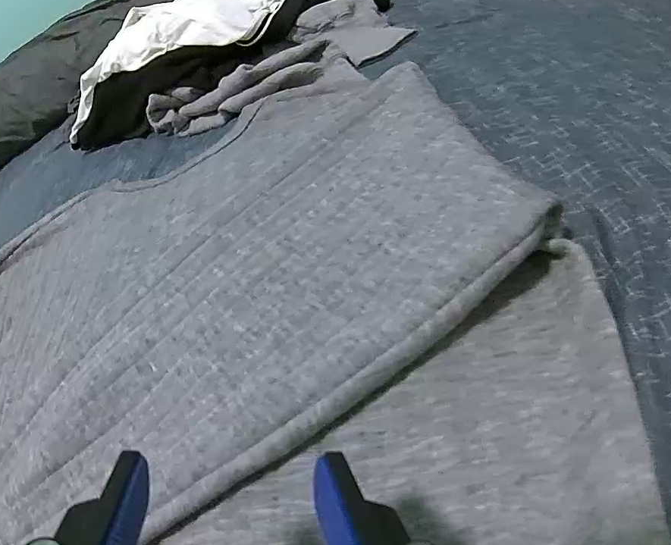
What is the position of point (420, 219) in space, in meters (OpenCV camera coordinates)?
(0.040, -0.025, 0.218)

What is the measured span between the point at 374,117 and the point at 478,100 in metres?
0.079

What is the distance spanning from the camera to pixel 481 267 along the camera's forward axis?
7.06 inches

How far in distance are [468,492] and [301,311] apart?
0.111m

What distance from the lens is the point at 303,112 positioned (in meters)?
0.352

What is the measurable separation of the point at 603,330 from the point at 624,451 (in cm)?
4.8

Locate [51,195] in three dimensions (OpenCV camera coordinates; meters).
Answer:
(-0.361, -0.115, 0.524)

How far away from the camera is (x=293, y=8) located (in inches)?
18.22

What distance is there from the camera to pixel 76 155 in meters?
0.591

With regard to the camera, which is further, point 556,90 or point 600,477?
point 556,90

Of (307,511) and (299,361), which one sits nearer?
(307,511)

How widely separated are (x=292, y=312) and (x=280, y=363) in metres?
0.028

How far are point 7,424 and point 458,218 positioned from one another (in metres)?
0.297

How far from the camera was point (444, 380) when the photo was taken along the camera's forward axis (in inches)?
6.80

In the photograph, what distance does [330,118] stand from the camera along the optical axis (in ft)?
1.073

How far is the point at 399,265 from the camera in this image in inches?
8.11

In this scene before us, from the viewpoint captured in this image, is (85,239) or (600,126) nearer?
(600,126)

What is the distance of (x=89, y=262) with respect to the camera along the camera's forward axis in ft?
1.083

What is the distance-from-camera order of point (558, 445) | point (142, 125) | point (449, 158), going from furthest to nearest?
point (142, 125) → point (449, 158) → point (558, 445)

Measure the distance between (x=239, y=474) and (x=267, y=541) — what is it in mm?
30

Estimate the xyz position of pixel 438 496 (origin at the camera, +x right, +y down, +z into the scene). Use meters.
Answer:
(0.038, 0.073, 0.142)

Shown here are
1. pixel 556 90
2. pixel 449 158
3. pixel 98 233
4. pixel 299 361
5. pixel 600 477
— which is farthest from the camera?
pixel 98 233

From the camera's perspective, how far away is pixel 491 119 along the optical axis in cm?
28.3
